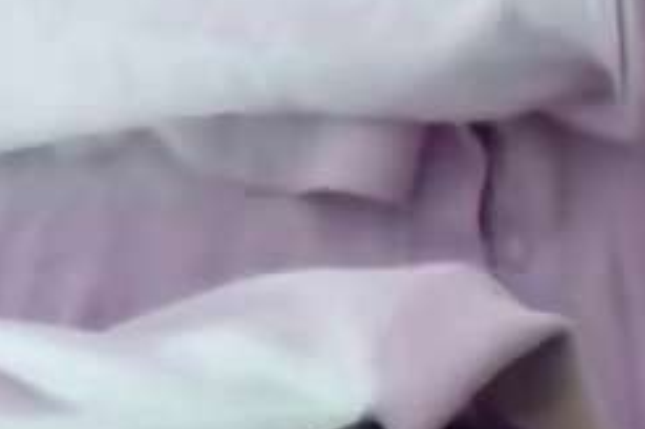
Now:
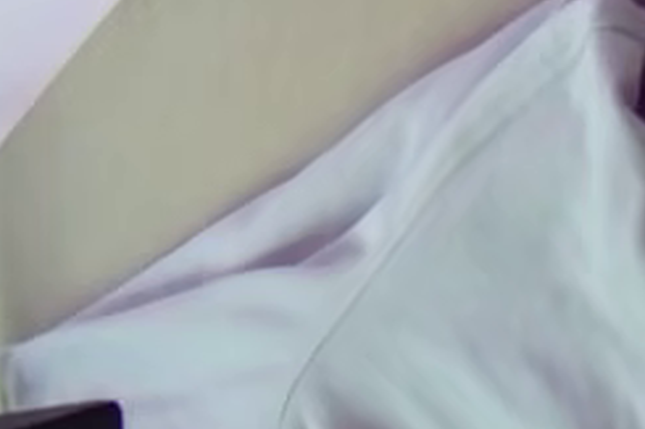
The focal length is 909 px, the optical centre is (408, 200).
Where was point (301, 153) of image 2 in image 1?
out of view
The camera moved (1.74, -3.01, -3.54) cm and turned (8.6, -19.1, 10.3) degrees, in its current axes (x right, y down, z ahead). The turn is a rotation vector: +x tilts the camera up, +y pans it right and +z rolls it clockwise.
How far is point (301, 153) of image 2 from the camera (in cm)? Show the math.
Same point in image 1: out of view, so can't triangulate
Depth: about 35.0 cm
